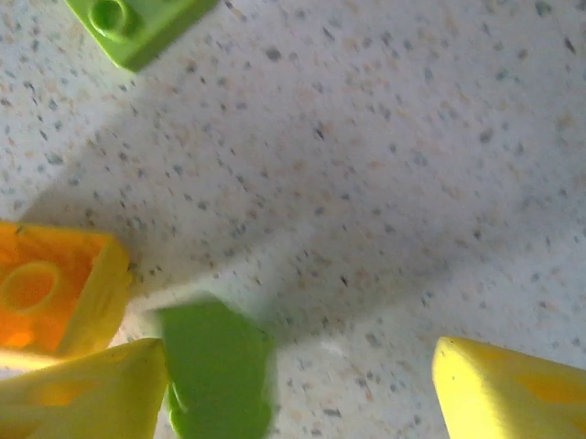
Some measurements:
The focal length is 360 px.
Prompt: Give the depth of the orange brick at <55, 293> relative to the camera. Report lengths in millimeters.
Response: It's about 82mm away.

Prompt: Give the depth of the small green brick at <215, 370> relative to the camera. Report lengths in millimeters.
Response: It's about 91mm away.

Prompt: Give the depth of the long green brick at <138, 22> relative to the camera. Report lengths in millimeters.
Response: It's about 86mm away.

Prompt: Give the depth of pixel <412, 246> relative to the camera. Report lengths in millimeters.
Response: It's about 105mm away.

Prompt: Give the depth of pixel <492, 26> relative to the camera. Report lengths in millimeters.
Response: It's about 93mm away.

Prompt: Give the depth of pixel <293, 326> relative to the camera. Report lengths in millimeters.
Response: It's about 111mm away.

